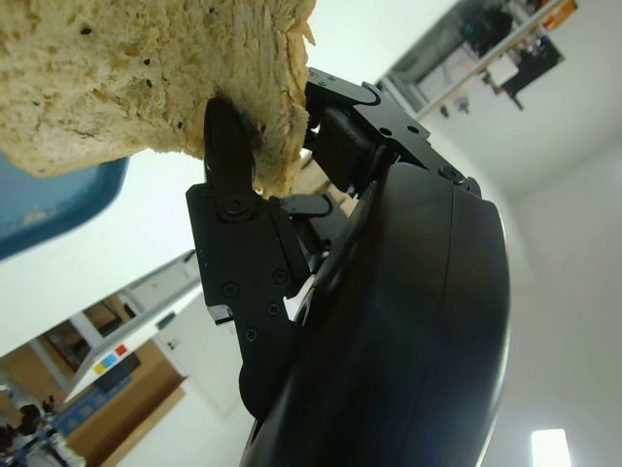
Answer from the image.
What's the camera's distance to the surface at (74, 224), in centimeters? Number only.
18.7

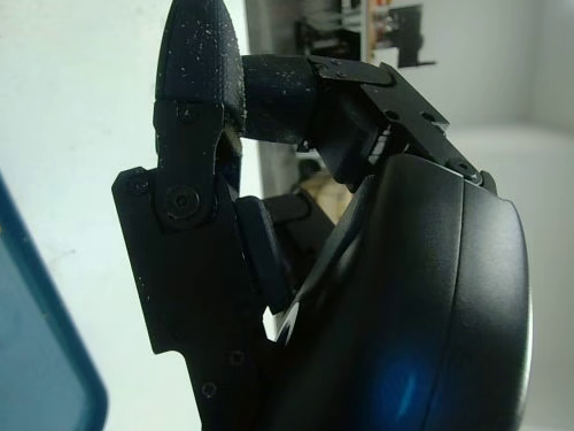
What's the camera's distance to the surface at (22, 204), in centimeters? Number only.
21.1

